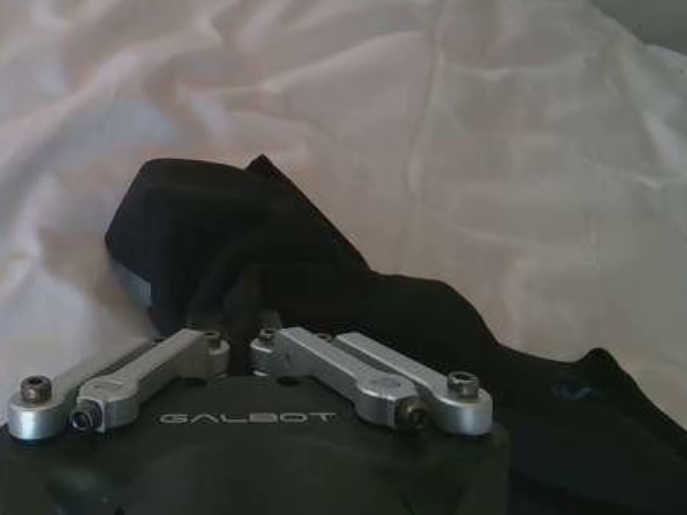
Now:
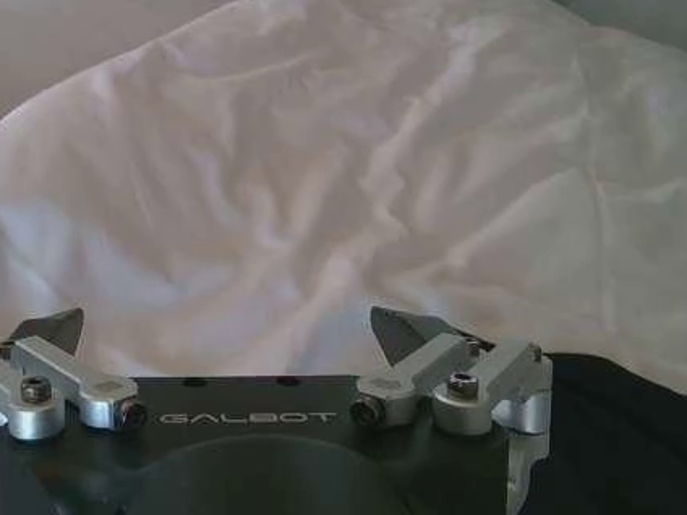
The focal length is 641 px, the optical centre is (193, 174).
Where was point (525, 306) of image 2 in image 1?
[332, 148]
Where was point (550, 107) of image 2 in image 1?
out of view
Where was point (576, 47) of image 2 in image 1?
out of view
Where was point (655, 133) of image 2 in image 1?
[505, 21]
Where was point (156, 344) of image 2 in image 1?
out of view
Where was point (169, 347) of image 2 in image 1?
out of view
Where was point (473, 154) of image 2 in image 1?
out of view
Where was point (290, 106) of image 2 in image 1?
out of view
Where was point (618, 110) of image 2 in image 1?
out of view
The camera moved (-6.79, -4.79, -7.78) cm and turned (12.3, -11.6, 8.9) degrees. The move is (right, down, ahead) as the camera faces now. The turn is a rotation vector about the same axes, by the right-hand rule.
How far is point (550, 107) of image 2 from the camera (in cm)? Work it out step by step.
In image 1: out of view, so can't triangulate
Depth by eye ≈ 80.6 cm
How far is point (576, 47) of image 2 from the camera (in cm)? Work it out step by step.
In image 1: out of view, so can't triangulate
Depth by eye ≈ 108.4 cm
